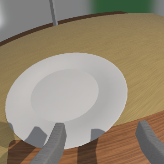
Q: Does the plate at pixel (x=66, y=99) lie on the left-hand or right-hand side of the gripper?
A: left
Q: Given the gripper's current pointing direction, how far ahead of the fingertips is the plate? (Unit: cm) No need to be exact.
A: 12
